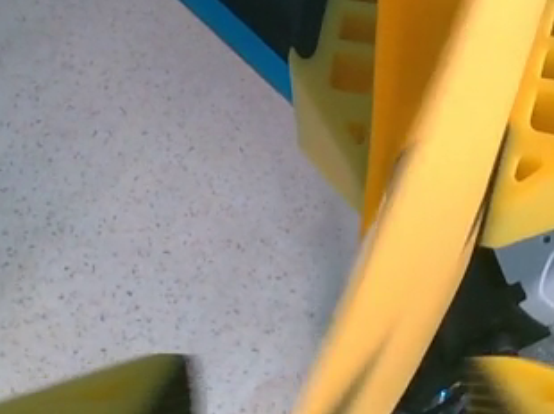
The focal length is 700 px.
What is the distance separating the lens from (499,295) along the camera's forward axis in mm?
458

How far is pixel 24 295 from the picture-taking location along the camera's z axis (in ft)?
1.375

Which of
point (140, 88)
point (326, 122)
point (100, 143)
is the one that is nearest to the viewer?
point (326, 122)

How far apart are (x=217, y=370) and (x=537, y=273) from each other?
0.717 feet

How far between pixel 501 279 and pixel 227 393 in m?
0.195

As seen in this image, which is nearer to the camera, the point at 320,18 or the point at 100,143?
the point at 320,18

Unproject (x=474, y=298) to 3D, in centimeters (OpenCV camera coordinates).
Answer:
(13.4, 6.2, 47.2)

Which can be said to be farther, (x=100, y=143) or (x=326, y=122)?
(x=100, y=143)

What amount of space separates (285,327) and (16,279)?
0.204 meters

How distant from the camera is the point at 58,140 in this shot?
50.5 cm

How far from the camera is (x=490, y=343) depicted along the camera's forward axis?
0.471m

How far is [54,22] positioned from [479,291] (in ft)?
1.309

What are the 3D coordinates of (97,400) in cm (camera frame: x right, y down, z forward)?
(-1.9, 2.1, 7.9)

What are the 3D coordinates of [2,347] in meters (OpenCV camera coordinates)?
(-0.148, 0.075, 0.394)

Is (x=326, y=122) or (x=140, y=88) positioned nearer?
(x=326, y=122)

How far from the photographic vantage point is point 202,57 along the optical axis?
2.259ft

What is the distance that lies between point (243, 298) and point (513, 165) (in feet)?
1.315

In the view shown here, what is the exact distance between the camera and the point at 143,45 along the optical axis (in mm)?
636

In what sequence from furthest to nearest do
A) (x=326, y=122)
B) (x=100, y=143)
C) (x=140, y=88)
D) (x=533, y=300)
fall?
(x=140, y=88), (x=100, y=143), (x=533, y=300), (x=326, y=122)

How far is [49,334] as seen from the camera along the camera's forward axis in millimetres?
415

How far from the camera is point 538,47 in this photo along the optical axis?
0.149m

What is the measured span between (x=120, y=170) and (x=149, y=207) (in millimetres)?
36

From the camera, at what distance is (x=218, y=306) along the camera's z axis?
510mm
